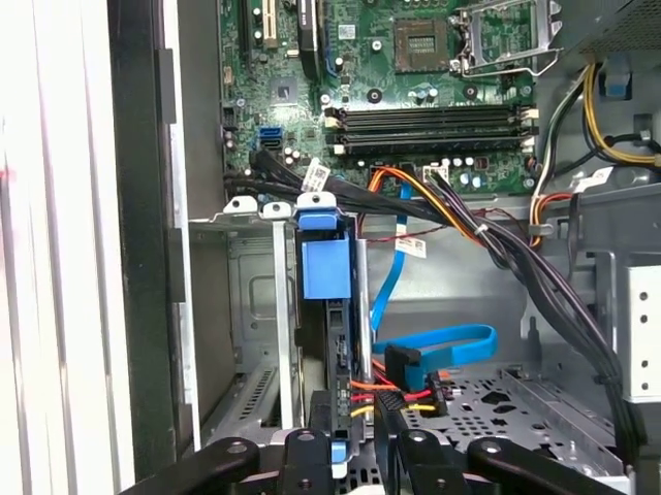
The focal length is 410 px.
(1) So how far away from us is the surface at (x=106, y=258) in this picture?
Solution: 349 millimetres
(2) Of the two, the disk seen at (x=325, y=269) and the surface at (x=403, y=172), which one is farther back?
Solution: The surface at (x=403, y=172)
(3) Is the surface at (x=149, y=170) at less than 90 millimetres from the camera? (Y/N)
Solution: N
